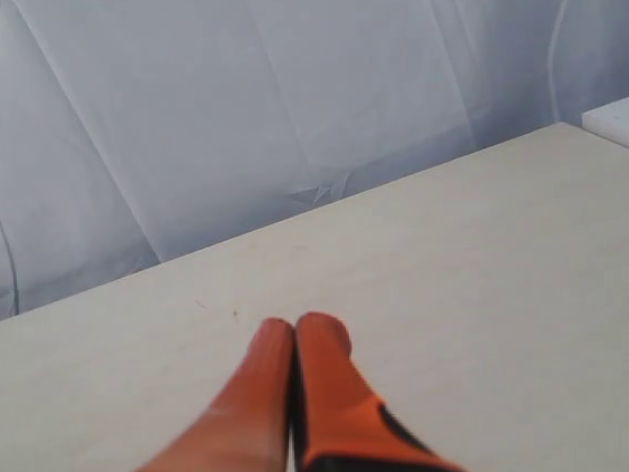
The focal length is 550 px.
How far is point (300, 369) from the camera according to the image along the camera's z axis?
0.314 feet

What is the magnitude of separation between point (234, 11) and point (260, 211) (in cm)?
25.6

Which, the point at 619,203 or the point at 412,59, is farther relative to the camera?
the point at 412,59

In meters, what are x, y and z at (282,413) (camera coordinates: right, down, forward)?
(-0.005, 0.027, 0.084)

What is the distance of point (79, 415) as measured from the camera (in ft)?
1.57

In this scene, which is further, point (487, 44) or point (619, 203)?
point (487, 44)

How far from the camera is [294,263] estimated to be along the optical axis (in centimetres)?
58.1

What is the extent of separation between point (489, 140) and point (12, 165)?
612mm

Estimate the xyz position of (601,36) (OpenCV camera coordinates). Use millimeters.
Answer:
(361, -252, 699)

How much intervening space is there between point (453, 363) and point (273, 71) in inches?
16.61

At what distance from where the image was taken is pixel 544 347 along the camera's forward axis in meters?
0.38

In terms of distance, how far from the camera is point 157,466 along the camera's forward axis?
66 millimetres

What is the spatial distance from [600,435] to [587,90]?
549 millimetres

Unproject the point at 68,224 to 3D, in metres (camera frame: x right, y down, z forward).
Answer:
(-0.322, -0.015, 0.715)

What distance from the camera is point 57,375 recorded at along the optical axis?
0.54 metres

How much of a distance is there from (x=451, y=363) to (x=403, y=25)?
434 mm

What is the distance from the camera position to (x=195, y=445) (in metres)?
0.07

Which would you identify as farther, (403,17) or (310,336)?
(403,17)

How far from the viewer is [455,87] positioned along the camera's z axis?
2.305 feet

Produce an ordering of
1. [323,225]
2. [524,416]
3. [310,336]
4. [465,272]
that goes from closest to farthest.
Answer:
[310,336]
[524,416]
[465,272]
[323,225]

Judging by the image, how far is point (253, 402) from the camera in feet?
0.27

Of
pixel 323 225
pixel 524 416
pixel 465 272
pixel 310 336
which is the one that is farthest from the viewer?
pixel 323 225

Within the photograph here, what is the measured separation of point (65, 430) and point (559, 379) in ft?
1.27
